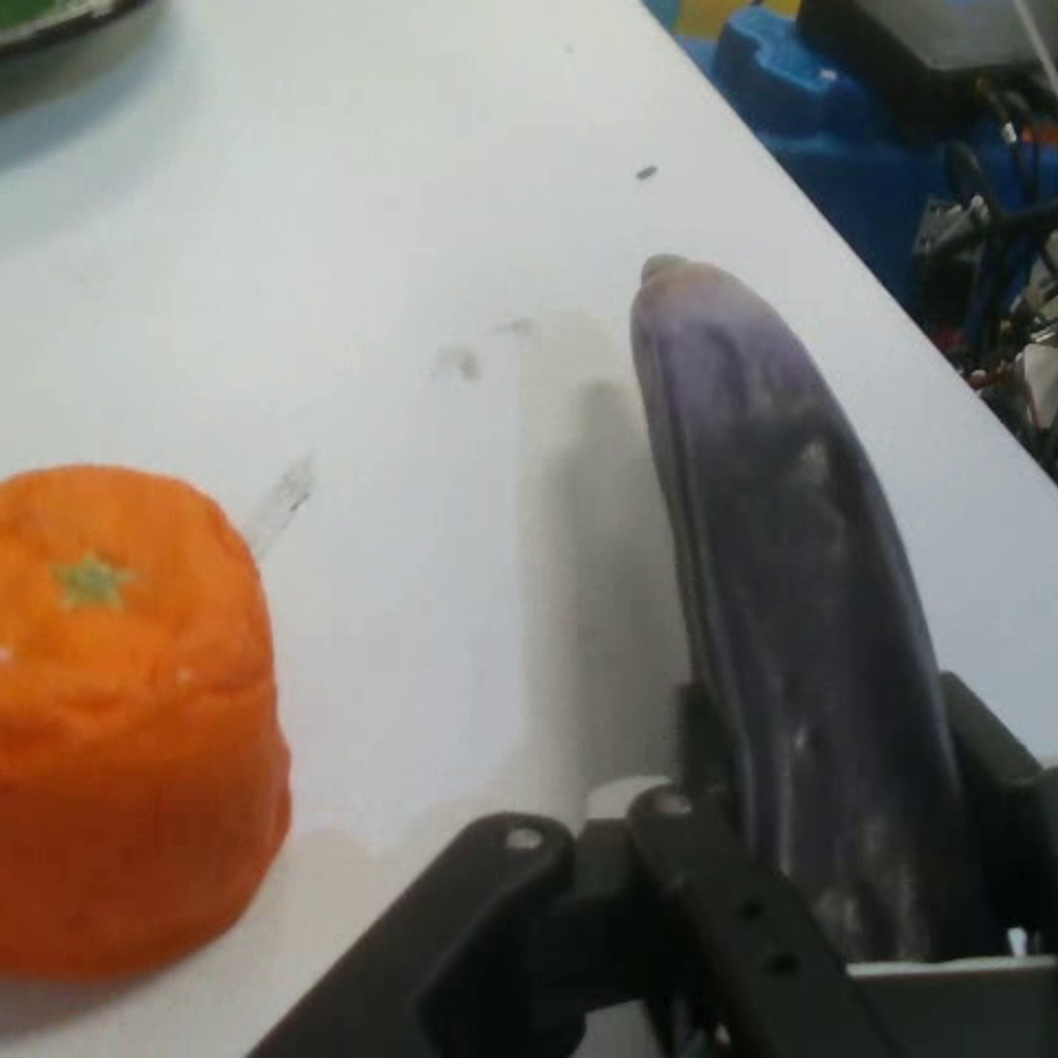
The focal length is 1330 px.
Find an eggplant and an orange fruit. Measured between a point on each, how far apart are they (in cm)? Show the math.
Eggplant: pixel (799, 640), depth: about 17.4 cm
Orange fruit: pixel (73, 706), depth: about 15.4 cm
Offset in the image plane: about 8.7 cm
Depth offset = 17.4 - 15.4 = 2.0 cm
Total distance = sqrt(offset in the image plane^2 + depth offset^2) = sqrt(8.7^2 + 2.0^2) = 8.9 cm
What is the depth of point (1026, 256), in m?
0.666
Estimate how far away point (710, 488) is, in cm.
18.7
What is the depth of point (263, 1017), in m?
0.184
